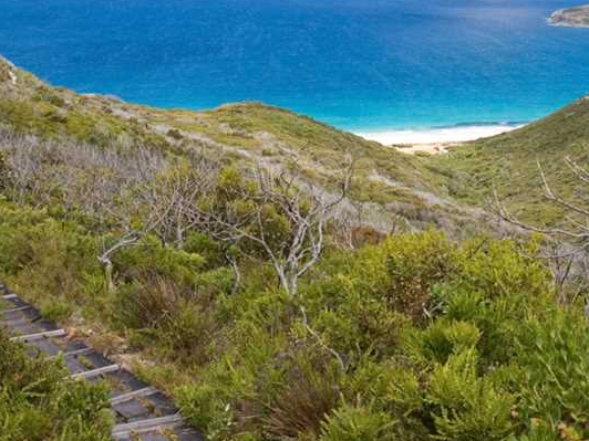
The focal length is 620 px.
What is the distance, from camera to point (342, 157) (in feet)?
159

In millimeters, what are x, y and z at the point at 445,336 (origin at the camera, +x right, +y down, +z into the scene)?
(1080, 827, 4449)

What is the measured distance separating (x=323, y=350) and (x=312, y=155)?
41.2 m

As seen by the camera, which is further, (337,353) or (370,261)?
(370,261)

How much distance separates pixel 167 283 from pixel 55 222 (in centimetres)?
343

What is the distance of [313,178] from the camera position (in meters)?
35.5

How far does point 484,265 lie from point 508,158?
2393 inches

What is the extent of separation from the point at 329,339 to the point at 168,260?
4202mm

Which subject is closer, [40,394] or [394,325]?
[40,394]

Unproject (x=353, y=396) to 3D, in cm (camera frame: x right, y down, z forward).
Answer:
(47, 138, 491)

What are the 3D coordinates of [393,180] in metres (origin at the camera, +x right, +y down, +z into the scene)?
(7.27, -2.94, 45.18)

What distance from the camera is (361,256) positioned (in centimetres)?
765

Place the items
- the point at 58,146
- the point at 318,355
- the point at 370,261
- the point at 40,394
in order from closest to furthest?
the point at 40,394 < the point at 318,355 < the point at 370,261 < the point at 58,146

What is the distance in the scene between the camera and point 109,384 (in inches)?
224

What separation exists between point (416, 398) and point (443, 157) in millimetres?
66948

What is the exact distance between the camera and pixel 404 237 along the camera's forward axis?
690 cm

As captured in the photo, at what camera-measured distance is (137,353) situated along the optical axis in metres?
6.86

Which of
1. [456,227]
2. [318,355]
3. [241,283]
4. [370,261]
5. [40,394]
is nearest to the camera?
[40,394]

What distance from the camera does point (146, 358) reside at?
22.0 feet

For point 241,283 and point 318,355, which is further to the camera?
point 241,283

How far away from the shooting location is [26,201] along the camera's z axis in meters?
12.2

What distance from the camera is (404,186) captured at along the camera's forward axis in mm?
43953

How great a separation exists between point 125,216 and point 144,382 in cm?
526
